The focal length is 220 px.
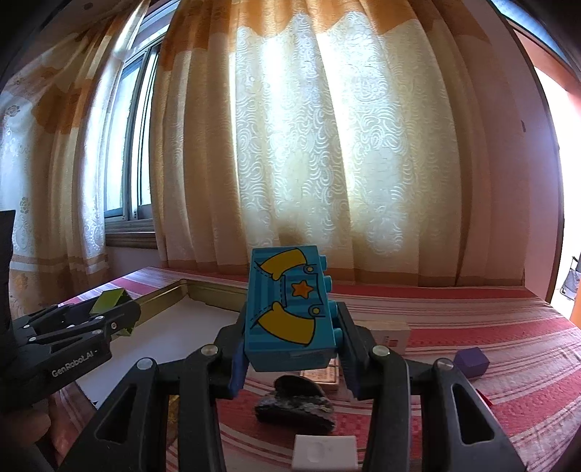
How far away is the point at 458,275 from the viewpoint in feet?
1.40

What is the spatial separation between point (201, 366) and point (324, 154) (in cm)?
43.8

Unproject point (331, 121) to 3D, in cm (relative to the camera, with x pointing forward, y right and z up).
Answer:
(40.4, 8.0, 26.8)

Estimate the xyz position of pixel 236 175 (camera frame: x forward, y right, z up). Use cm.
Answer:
(49.9, -13.4, 17.7)

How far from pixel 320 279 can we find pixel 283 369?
4.8 cm

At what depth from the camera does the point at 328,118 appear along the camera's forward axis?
401 millimetres

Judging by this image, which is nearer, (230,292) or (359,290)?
(230,292)

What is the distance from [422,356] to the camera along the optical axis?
0.768 ft

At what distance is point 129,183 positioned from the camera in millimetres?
765

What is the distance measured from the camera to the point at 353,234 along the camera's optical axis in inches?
19.11

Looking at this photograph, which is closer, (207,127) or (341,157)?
(341,157)

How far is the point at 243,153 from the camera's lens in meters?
0.46

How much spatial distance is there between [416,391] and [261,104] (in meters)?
0.58

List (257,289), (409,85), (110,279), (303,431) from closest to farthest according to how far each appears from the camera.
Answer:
(257,289) < (303,431) < (409,85) < (110,279)

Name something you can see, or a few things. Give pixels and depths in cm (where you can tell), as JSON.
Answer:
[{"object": "tin", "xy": [203, 291], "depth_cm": 38.8}, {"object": "purple cube", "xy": [472, 361]}, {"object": "white plug", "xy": [323, 450]}, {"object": "blue toy brick", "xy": [289, 309], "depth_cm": 9.9}]

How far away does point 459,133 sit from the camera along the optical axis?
0.34 meters

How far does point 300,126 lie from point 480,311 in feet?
1.77

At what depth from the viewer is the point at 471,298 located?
1.188ft
